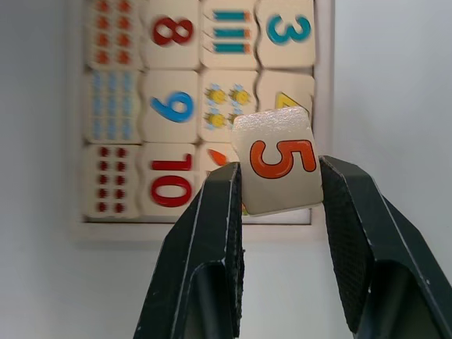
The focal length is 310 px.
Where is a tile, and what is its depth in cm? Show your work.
Location: (277, 160)
Edges: (269, 110), (285, 210)
Apparent size = √((285 − 269)² + (210 − 110)²) = 101 px
Actual size ≈ 3.4 cm
Depth = focal length × actual size ÷ apparent size = 310 × 3.4 ÷ 101 = 10.4 cm
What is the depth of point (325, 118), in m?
0.15
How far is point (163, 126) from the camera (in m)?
0.15
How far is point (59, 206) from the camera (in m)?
0.15
